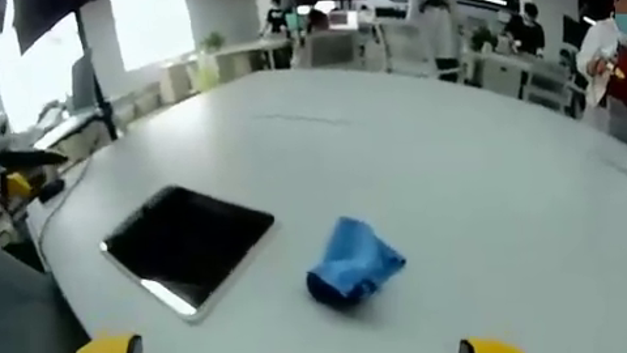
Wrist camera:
What width must the gripper clear to close on the cloth in mm?
Answer:
83 mm.
How do the cloth and the table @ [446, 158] compare, which is closer to the camera?
Answer:
The cloth.
